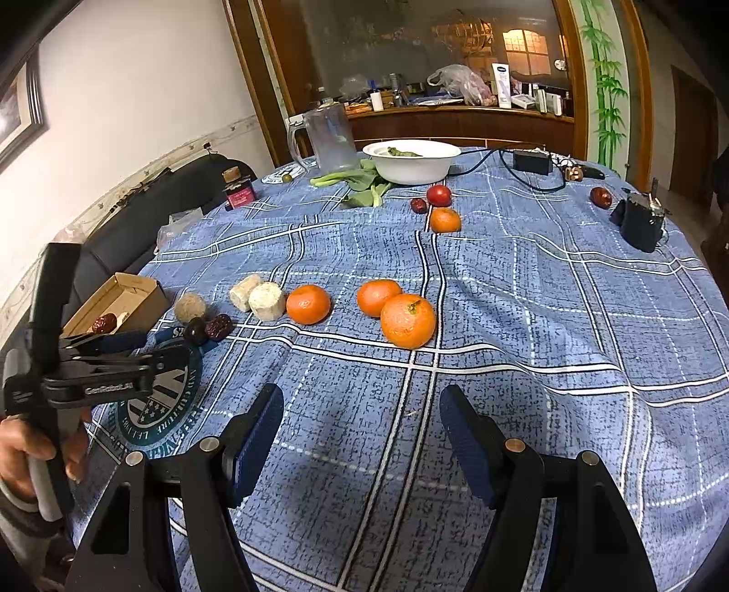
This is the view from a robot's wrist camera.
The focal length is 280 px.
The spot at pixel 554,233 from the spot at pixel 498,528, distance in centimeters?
About 30.0 centimetres.

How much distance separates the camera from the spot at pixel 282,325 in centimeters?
About 22.2 centimetres.

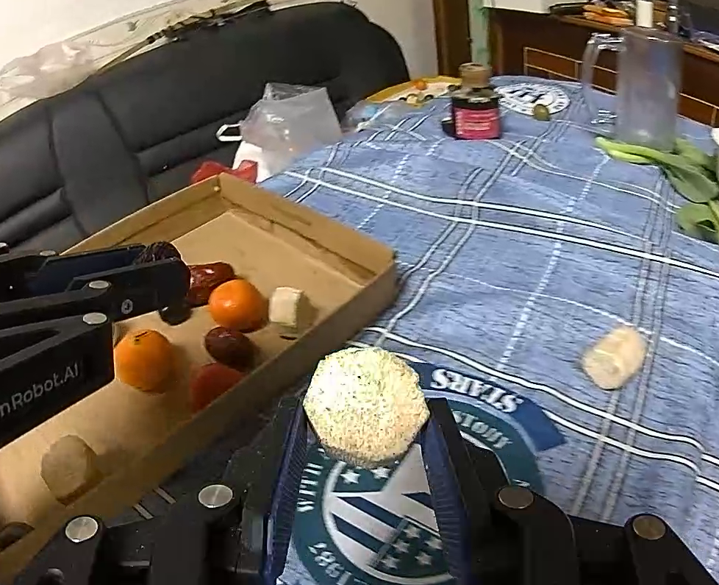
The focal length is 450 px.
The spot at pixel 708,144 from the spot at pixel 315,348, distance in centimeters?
About 55.7 centimetres.

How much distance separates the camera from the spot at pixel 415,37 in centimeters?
About 151.7 centimetres.

